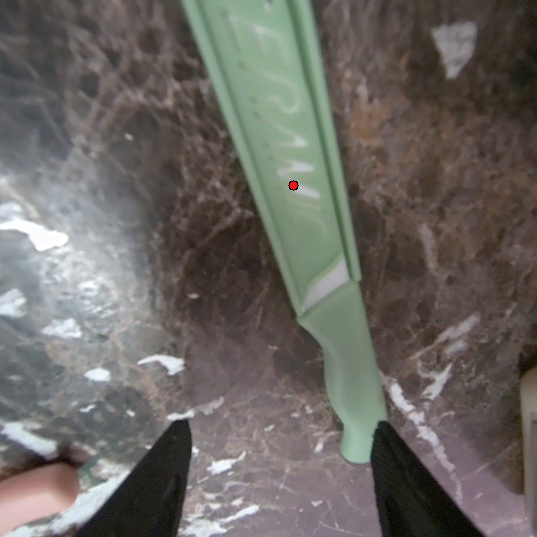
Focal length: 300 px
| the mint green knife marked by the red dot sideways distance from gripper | right by 0.1in |
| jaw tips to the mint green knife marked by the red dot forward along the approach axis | 0.2in |
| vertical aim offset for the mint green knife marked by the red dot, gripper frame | up by 2.9in |
